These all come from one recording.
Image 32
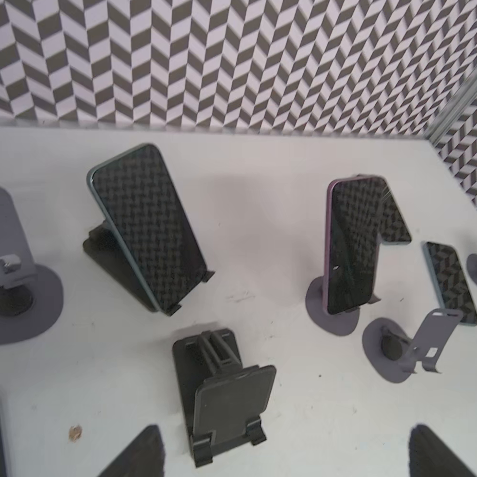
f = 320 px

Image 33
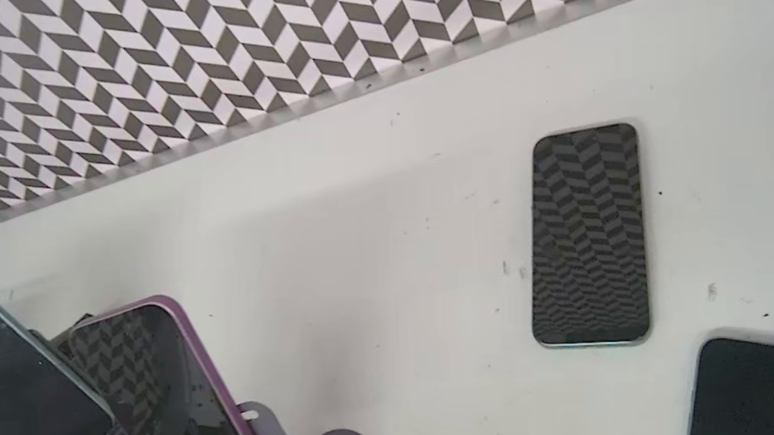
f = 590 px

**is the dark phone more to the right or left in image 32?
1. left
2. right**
1. left

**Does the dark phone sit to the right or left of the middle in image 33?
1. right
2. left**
1. right

